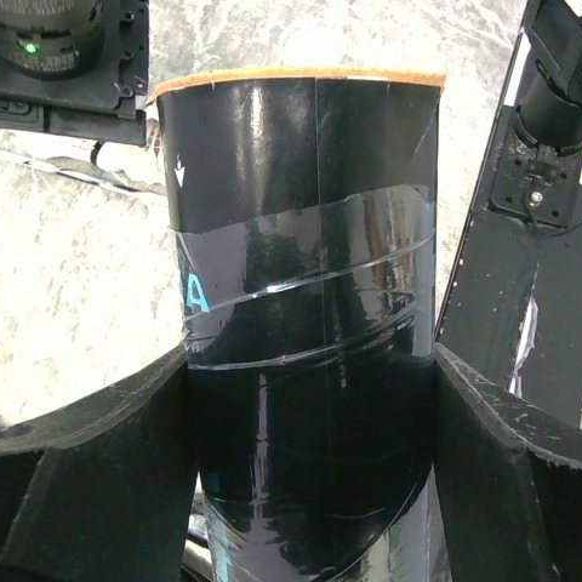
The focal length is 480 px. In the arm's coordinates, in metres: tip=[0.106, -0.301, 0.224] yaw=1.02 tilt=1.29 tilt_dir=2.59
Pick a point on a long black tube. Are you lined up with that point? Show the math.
Long black tube: pixel (303, 178)
Where the gripper would land if lowered vertically: (322, 350)
Offset right in the picture ≈ -0.002 m
Offset up in the picture ≈ 0.011 m
Picture right, in the arm's axes = (cos(yaw), sin(yaw)) = (cos(1.02), sin(1.02)) = (0.523, 0.852)
Picture up, in the arm's axes = (-sin(yaw), cos(yaw)) = (-0.852, 0.523)
Move = offset right * picture right + offset up * picture up = -0.002 * (0.523, 0.852) + 0.011 * (-0.852, 0.523) = (-0.010, 0.004) m
Goal = tip + move = (0.106, -0.301) + (-0.010, 0.004) = (0.096, -0.297) m
Length of the move = sqrt((-0.010)^2 + 0.004^2) = 0.011 m
Lined up (within 0.02 m)? 0.011 < 0.02, so yes
